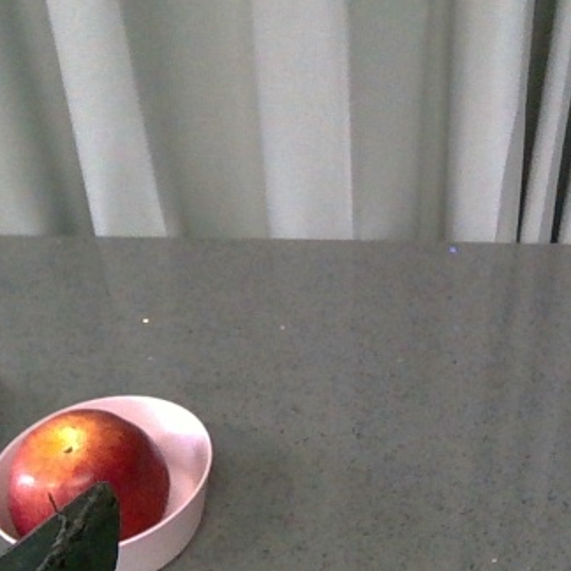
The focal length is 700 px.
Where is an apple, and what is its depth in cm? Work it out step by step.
Pixel: (87, 446)
Endpoints: (9, 471), (168, 476)
Size in pixels = √((168 − 9)² + (476 − 471)²) = 159 px
True size ≈ 8.0 cm
Depth = focal length × true size / size in pixels = 700 × 8.0 / 159 = 35.2 cm
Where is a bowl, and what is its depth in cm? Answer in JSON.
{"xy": [168, 423], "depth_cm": 43.2}
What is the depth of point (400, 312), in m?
0.616
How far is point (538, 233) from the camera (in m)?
0.715
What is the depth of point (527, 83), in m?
0.633
